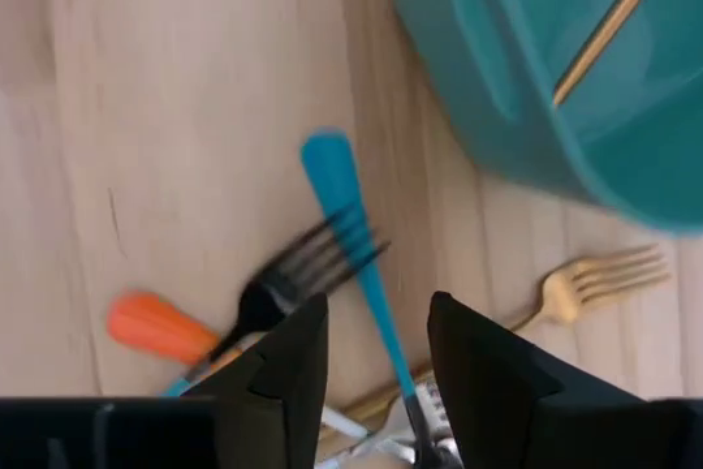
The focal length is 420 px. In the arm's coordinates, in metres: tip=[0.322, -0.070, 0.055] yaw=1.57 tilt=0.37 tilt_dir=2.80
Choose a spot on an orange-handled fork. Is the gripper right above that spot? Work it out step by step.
Orange-handled fork: at (162, 327)
Going straight down, the gripper lands at: (349, 281)
Error right in the image ≈ -0.073 m
Error up in the image ≈ -0.017 m
Image right, in the arm's axes = (cos(yaw), sin(yaw)) = (cos(1.57), sin(1.57)) = (0.001, 1.000)
Image up, in the arm's axes = (-sin(yaw), cos(yaw)) = (-1.000, 0.001)
Move = error right × image right + error up × image up = -0.073 × (0.001, 1.000) + (-0.017) × (-1.000, 0.001) = (0.017, -0.073) m
Goal = tip + move = (0.322, -0.070) + (0.017, -0.073) = (0.339, -0.143) m
Distance to move = √(0.017² + (-0.073)²) = 0.075 m
Lined up (within 0.02 m)? 0.075 ≥ 0.02, so no
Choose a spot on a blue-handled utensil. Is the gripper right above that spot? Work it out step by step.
Blue-handled utensil: at (344, 210)
Going straight down, the gripper lands at: (349, 281)
Error right in the image ≈ -0.002 m
Error up in the image ≈ 0.028 m
Image right, in the arm's axes = (cos(yaw), sin(yaw)) = (cos(1.57), sin(1.57)) = (0.001, 1.000)
Image up, in the arm's axes = (-sin(yaw), cos(yaw)) = (-1.000, 0.001)
Move = error right × image right + error up × image up = -0.002 × (0.001, 1.000) + 0.028 × (-1.000, 0.001) = (-0.028, -0.002) m
Goal = tip + move = (0.322, -0.070) + (-0.028, -0.002) = (0.294, -0.072) m
Distance to move = √((-0.028)² + (-0.002)²) = 0.028 m
Lined up (within 0.02 m)? 0.028 ≥ 0.02, so no
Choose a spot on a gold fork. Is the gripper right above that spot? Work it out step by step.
Gold fork: at (587, 289)
Going straight down, the gripper lands at: (349, 281)
Error right in the image ≈ 0.108 m
Error up in the image ≈ -0.006 m
Image right, in the arm's axes = (cos(yaw), sin(yaw)) = (cos(1.57), sin(1.57)) = (0.001, 1.000)
Image up, in the arm's axes = (-sin(yaw), cos(yaw)) = (-1.000, 0.001)
Move = error right × image right + error up × image up = 0.108 × (0.001, 1.000) + (-0.006) × (-1.000, 0.001) = (0.006, 0.108) m
Goal = tip + move = (0.322, -0.070) + (0.006, 0.108) = (0.328, 0.038) m
Distance to move = √(0.006² + 0.108²) = 0.108 m
Lined up (within 0.02 m)? 0.108 ≥ 0.02, so no
